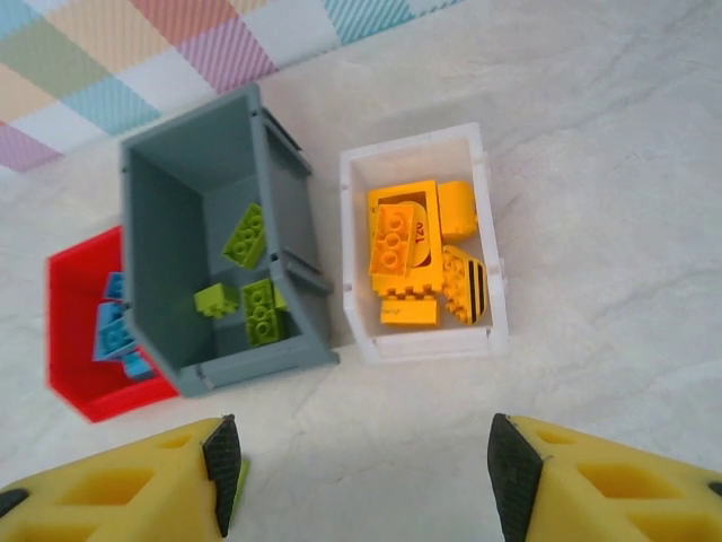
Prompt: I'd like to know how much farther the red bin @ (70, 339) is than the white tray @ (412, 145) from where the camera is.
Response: 9.1 cm

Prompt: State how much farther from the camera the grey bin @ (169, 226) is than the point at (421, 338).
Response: 9.4 cm

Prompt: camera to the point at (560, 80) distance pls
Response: 42.3 cm

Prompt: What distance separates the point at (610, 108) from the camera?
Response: 40.0 cm

